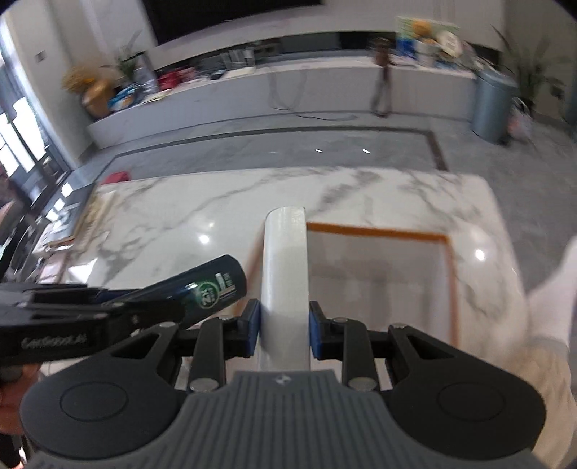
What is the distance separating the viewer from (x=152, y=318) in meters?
0.138

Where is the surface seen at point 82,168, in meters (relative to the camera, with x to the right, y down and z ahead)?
(-2.045, -0.748, 2.087)

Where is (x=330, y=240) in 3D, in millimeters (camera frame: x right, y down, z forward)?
(54, -3, 325)

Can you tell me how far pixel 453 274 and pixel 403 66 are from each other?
5.034 ft

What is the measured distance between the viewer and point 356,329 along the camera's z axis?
0.290ft

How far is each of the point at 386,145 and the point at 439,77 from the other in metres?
0.595

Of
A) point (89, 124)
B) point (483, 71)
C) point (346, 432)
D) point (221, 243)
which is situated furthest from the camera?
point (89, 124)

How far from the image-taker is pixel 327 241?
1.075 ft

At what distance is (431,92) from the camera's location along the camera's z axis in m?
1.242

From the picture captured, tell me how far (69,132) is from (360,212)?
283.5cm

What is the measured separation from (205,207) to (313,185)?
0.756 ft

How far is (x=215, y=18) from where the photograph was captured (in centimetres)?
124.0

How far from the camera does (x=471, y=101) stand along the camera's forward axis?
1.184m

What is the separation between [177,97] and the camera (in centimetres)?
160.7

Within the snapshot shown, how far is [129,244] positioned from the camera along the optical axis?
0.533 meters

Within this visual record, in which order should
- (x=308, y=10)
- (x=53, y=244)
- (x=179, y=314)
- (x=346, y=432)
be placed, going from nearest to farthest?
(x=346, y=432), (x=179, y=314), (x=53, y=244), (x=308, y=10)

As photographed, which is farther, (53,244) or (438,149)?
(438,149)

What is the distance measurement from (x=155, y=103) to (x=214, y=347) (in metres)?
2.134

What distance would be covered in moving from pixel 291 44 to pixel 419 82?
0.854 m

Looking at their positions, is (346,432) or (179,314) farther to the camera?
(179,314)

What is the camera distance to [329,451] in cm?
3.5

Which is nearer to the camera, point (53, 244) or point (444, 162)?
point (53, 244)

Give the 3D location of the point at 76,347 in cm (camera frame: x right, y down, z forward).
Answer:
(-8.8, 4.4, 8.2)
